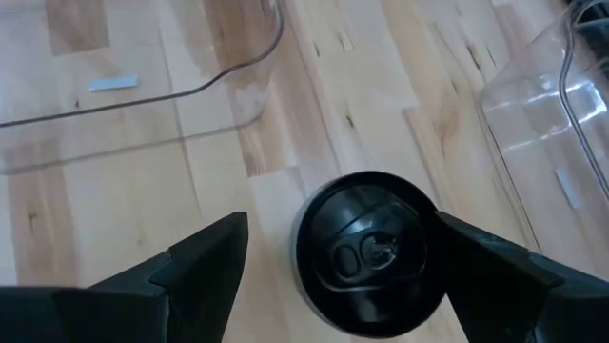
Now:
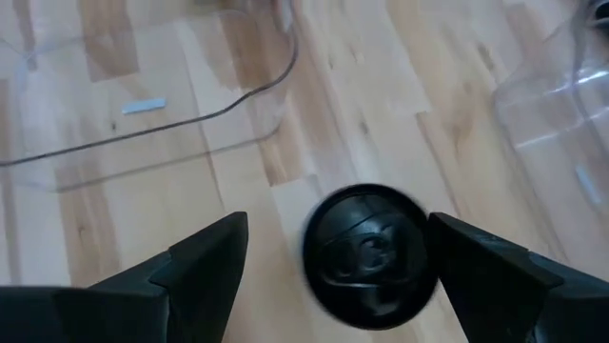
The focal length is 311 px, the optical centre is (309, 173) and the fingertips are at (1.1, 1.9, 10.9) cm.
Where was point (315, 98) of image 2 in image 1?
[300, 85]
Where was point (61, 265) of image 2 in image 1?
[6, 256]
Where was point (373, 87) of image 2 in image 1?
[360, 78]
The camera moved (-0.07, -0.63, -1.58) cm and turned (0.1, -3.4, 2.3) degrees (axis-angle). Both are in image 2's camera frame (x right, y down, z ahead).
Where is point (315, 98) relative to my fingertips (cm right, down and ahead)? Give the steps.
Same point in image 1: (300, 85)
Lens distortion: small, but the parallax is too slight for a reliable depth
Estimated depth ≈ 30.5 cm
Right of the camera = (x − centre x) × depth ÷ focal length = (315 − 309) × 30.5 ÷ 311 = 0.6 cm
Down from the camera = (y − centre y) × depth ÷ focal length = (98 − 173) × 30.5 ÷ 311 = -7.4 cm
From the fingertips = (right, down, depth) − fingertips = (0.6, -7.4, 30.5) − (1.1, 1.9, 10.9) = (-0.5, -9.3, 19.6) cm
Between the fingers? no
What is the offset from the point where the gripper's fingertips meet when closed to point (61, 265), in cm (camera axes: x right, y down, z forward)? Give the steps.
Same point in image 1: (6, 256)
Lens distortion: small
Corrected for the turn = (6, 256) rotated by (-0.1, 3.4, -2.3) degrees = (43, 263)
Parallax in x = 43 − 61 = -18 px
Pixels from centre = 43 − 309 = -266 px
Depth = (focal length × move right − pixels from centre × move ahead) ÷ parallax = (311 × (-0.07) − (-266) × (-1.58)) ÷ (-18) = (-21.77 − 420.28) ÷ (-18) = -442.05 ÷ (-18) = 24.6 cm
Right of the camera ≈ -19.9 cm
Down from the camera ≈ 7.4 cm
From the fingertips = (right, down, depth) − fingertips = (-19.9, 7.4, 24.6) − (1.1, 1.9, 10.9) = (-21.0, 5.5, 13.7) cm
Between the fingers? no
